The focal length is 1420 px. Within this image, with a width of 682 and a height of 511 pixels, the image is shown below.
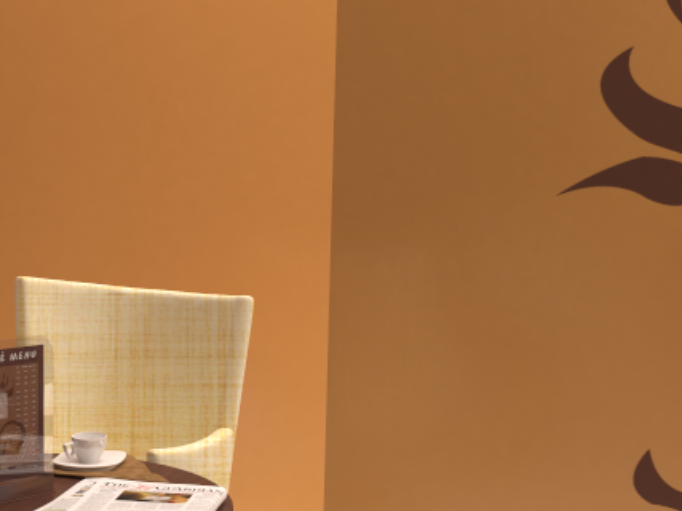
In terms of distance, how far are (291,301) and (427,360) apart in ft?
1.56

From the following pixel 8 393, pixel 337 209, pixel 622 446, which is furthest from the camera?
pixel 337 209

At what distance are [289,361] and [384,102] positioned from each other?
86 centimetres

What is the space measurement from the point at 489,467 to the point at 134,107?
1.60 meters

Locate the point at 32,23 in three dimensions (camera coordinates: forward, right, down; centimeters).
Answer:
(468, -100, -75)

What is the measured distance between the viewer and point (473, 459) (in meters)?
4.24

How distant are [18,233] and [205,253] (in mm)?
696

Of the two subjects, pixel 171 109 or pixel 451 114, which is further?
pixel 171 109

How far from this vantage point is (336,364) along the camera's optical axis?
4385 mm

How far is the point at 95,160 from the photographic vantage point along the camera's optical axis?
464 cm

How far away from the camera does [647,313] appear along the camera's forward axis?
13.2 ft

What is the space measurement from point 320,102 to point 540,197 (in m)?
0.74

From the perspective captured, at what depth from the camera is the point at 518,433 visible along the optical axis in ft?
13.7

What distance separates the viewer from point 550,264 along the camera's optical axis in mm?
4103

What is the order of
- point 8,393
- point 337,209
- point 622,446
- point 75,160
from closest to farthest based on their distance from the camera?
1. point 8,393
2. point 622,446
3. point 337,209
4. point 75,160

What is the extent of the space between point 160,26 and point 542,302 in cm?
149

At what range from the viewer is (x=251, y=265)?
14.6ft

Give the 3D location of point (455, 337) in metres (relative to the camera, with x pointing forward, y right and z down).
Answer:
(4.23, 0.35, 0.25)

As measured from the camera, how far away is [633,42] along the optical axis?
3.97 m

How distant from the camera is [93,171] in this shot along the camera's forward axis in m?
4.64

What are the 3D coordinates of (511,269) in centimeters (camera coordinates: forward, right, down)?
(415, 50, 4)

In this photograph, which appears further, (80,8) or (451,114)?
(80,8)
